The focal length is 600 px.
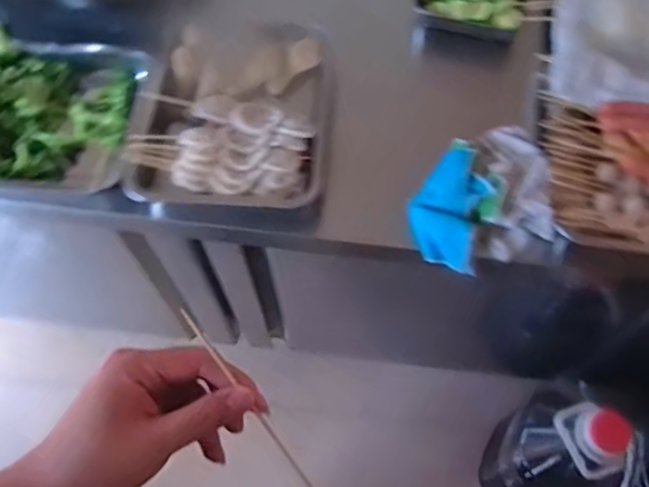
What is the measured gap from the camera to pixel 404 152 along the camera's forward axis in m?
1.205

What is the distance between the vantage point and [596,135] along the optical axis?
33.66 inches

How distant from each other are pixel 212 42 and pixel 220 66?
0.049m

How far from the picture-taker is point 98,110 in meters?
0.939

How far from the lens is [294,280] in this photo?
1.458 meters

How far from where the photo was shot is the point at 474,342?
142.1 centimetres

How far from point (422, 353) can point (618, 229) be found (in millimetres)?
755

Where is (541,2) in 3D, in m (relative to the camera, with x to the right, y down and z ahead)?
(0.379, -0.422, 0.998)

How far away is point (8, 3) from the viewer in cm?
101.7

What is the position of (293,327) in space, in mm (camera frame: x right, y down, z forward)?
(-72, 201, 1491)

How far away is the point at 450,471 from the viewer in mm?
1419

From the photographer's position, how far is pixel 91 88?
996 millimetres

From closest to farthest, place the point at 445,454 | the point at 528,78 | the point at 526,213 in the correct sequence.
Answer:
the point at 526,213, the point at 528,78, the point at 445,454

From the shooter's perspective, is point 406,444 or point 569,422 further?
point 406,444

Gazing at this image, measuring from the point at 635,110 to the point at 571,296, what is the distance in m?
0.524

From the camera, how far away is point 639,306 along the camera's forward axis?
1146 mm

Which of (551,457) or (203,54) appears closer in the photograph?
(203,54)

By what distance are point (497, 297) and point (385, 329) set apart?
0.936 ft

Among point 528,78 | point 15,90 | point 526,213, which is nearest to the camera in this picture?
point 526,213

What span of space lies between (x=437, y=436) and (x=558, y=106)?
2.894ft

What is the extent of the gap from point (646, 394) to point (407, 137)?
0.692 m

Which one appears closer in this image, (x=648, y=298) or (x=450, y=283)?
(x=648, y=298)

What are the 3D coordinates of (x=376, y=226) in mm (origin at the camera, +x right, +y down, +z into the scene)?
(106, -34, 1210)
